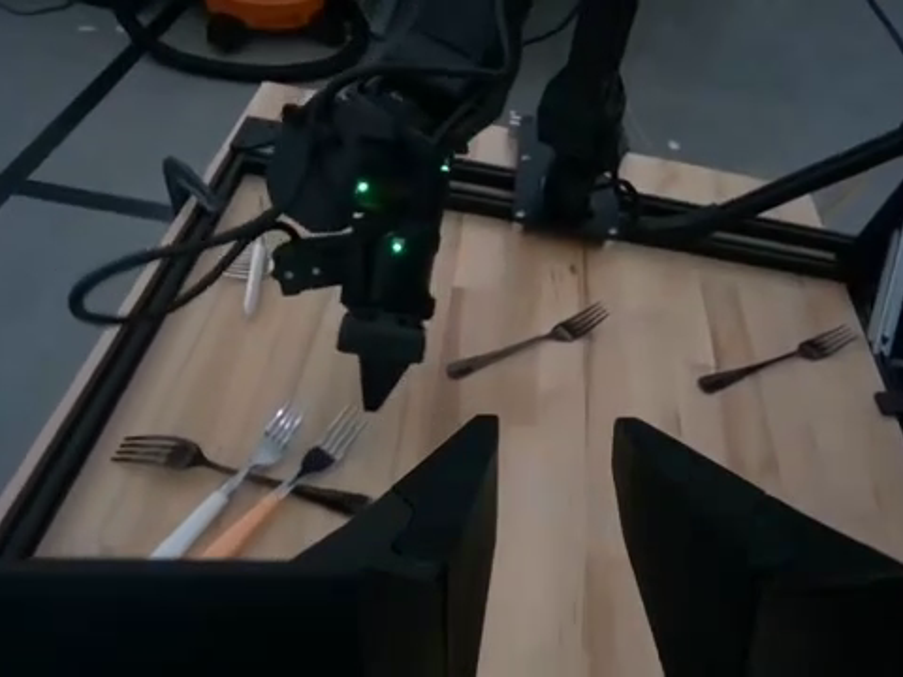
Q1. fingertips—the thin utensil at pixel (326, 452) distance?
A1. Around 42.1 cm.

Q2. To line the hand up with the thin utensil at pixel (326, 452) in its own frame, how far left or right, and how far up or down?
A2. Left 16.2 cm, down 19.5 cm.

